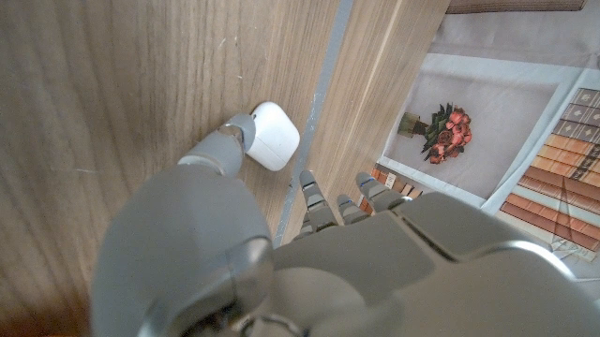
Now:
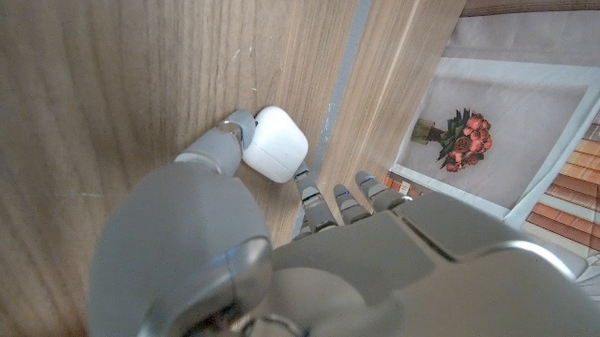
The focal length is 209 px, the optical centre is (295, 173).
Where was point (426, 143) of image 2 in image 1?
[411, 136]
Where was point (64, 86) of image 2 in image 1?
[59, 67]
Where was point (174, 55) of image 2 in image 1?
[163, 42]
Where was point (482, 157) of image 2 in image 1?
[462, 150]
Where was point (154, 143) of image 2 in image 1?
[144, 124]
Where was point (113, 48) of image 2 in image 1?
[105, 33]
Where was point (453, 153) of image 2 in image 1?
[436, 146]
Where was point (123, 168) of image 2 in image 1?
[115, 146]
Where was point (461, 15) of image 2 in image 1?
[447, 12]
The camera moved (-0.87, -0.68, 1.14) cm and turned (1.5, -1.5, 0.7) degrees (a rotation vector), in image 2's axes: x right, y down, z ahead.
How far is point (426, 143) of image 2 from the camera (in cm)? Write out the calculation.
Match in image 1: (411, 136)
Lens distortion: small
With the camera's turn undone = (411, 136) rotated by (-1.5, 1.5, -0.7) degrees = (417, 140)
Disparity in x = 417 − 426 = -9 px, too small to triangulate
Depth ≈ 39.1 cm
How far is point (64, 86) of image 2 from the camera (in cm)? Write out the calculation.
Match in image 1: (59, 67)
Lens distortion: small, but non-square pixels can throw off triangulation
Depth ≈ 8.2 cm
